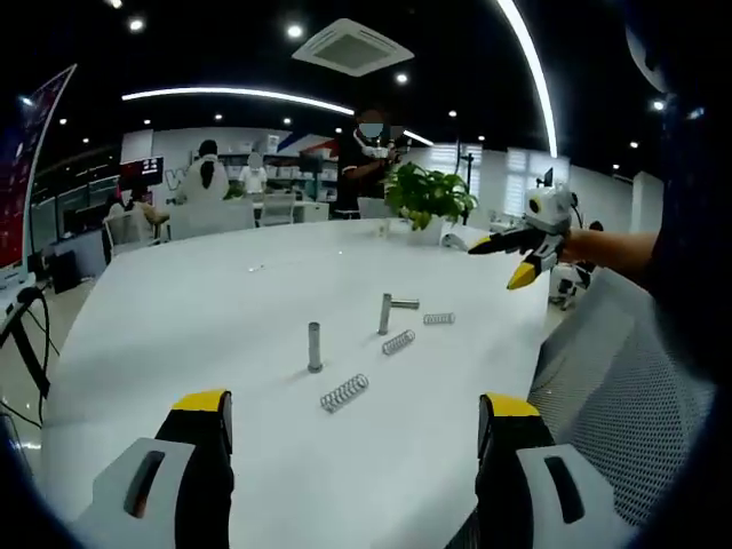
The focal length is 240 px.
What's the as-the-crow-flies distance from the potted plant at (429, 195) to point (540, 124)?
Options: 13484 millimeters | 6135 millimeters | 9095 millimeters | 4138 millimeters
4138 millimeters
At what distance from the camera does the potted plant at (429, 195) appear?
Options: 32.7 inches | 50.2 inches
32.7 inches
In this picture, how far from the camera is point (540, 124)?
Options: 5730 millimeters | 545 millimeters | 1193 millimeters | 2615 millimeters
2615 millimeters
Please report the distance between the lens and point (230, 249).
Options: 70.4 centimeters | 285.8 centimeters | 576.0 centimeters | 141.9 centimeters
70.4 centimeters
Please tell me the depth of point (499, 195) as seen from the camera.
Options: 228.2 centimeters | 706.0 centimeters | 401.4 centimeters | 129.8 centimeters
401.4 centimeters
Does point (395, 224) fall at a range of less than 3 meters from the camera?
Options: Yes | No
Yes
